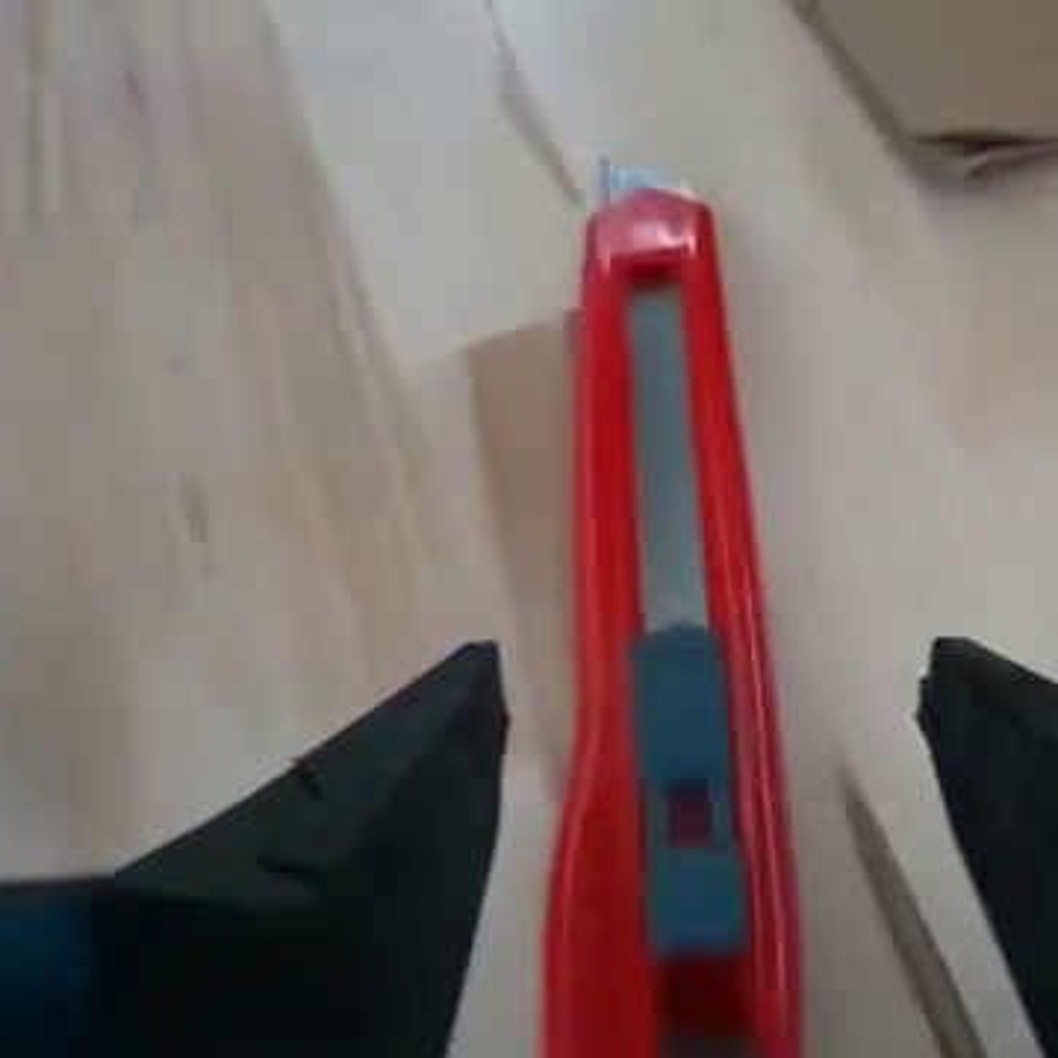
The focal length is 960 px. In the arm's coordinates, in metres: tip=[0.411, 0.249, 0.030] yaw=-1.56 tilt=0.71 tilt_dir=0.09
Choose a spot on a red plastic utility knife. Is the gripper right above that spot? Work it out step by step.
Red plastic utility knife: at (673, 923)
Going straight down, the gripper lands at: (746, 728)
Error right in the picture ≈ -0.010 m
Error up in the picture ≈ -0.026 m
Picture right, in the arm's axes = (cos(yaw), sin(yaw)) = (cos(-1.56), sin(-1.56)) = (0.011, -1.000)
Picture up, in the arm's axes = (-sin(yaw), cos(yaw)) = (1.000, 0.011)
Move = error right × picture right + error up × picture up = -0.010 × (0.011, -1.000) + (-0.026) × (1.000, 0.011) = (-0.026, 0.010) m
New position = tip + move = (0.411, 0.249) + (-0.026, 0.010) = (0.385, 0.259) m
Length of the move = √((-0.026)² + 0.010²) = 0.028 m
Lined up (within 0.02 m)? 0.028 ≥ 0.02, so no
